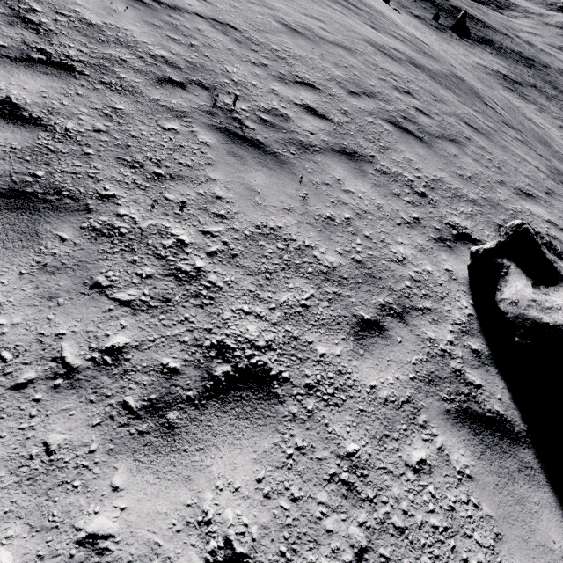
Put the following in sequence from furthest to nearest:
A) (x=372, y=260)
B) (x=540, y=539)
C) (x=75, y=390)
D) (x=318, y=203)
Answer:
(x=318, y=203), (x=372, y=260), (x=540, y=539), (x=75, y=390)

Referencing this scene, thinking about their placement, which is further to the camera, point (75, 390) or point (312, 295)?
point (312, 295)

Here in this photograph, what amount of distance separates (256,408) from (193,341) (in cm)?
65

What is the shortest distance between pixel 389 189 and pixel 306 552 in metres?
4.35

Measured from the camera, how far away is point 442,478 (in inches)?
82.6

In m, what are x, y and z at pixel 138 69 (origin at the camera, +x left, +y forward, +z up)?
(1.91, 3.76, 2.83)

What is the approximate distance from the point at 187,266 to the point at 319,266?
4.33 ft

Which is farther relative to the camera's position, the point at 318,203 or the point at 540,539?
the point at 318,203

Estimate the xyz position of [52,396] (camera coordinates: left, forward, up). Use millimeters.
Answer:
(1298, 1595, -650)

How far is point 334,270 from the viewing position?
2.99 metres

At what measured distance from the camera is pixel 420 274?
3463 millimetres

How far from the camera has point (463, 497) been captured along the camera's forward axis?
2068mm

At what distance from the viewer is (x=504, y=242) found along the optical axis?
3.52 metres

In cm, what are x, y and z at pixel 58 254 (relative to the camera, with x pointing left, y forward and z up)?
(162, 205, 20)

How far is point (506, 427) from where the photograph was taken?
2.56 m

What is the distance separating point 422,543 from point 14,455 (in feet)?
7.94

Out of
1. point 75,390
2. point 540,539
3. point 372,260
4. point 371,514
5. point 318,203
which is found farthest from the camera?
point 318,203

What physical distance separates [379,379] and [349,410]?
1.41ft

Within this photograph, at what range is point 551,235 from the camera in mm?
5609

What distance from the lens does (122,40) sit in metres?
4.02

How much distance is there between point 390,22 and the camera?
15164mm

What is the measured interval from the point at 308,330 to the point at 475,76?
80.4 ft

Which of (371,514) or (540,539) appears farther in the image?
(540,539)
